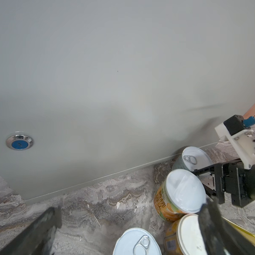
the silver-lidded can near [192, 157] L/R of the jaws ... right
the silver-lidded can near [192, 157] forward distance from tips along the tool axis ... 22 cm
